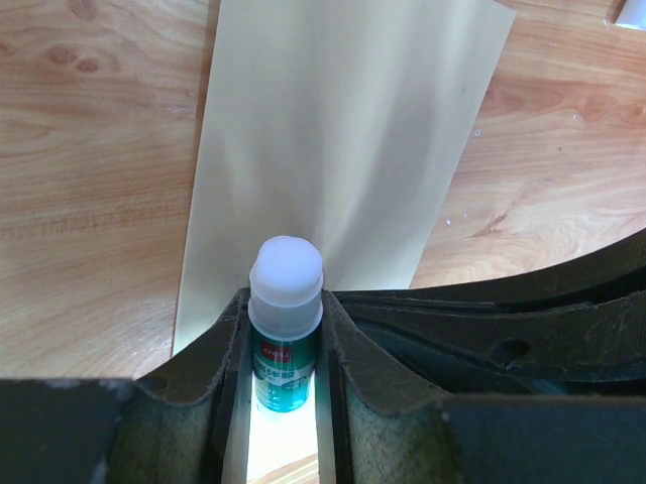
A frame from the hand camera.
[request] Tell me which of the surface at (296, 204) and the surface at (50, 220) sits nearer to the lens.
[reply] surface at (50, 220)
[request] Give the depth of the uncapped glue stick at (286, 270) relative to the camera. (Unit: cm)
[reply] 9.9
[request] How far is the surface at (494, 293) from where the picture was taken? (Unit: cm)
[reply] 12.6
